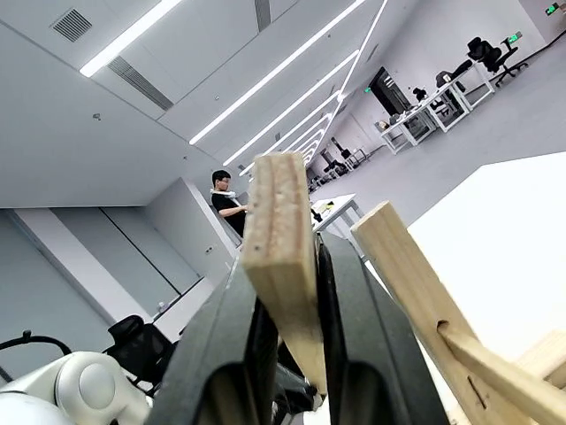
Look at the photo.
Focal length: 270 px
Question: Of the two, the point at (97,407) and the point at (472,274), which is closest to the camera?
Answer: the point at (97,407)

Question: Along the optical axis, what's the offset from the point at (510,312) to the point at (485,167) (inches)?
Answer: roughly 16.6 inches

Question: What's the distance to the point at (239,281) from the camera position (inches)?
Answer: roughly 2.7 inches

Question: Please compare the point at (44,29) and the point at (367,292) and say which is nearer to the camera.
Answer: the point at (367,292)

